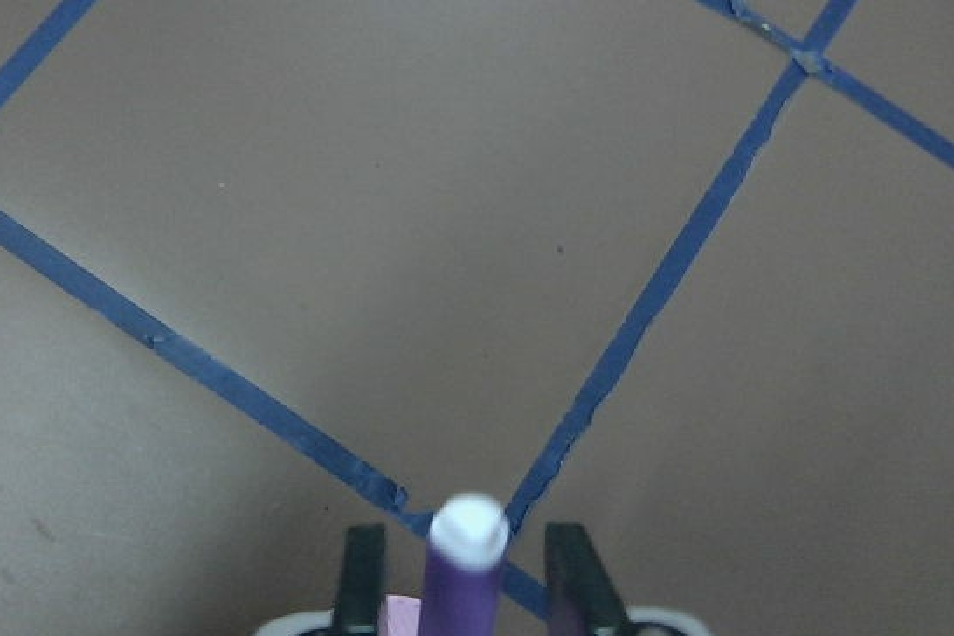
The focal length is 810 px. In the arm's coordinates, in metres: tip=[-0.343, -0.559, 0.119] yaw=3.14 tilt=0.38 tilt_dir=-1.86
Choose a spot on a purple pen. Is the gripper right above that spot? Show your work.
Purple pen: at (465, 540)
Where the gripper would land: (463, 572)
Error right in the image ≈ 0.000 m
Error up in the image ≈ 0.006 m
Image right, in the arm's axes = (cos(yaw), sin(yaw)) = (cos(3.14), sin(3.14)) = (-1.000, 0.002)
Image up, in the arm's axes = (-sin(yaw), cos(yaw)) = (-0.002, -1.000)
Move = error right · image right + error up · image up = 0.000 · (-1.000, 0.002) + 0.006 · (-0.002, -1.000) = (0.000, -0.006) m
Target = tip + move = (-0.343, -0.559) + (0.000, -0.006) = (-0.343, -0.565) m
Length of the move = √(0.000² + (-0.006)²) = 0.006 m
Lined up (within 0.02 m)? 0.006 < 0.02, so yes
